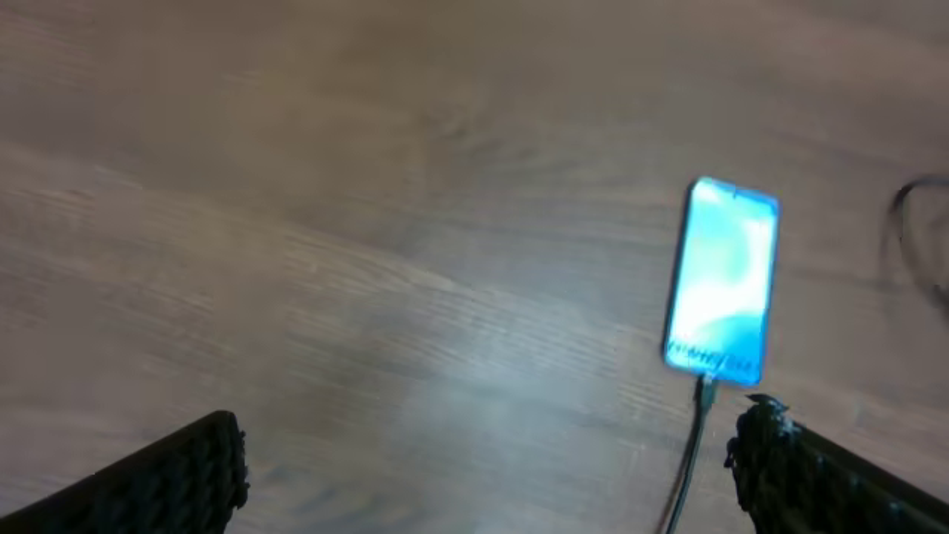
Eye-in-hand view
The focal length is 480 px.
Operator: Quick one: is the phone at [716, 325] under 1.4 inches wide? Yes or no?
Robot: No
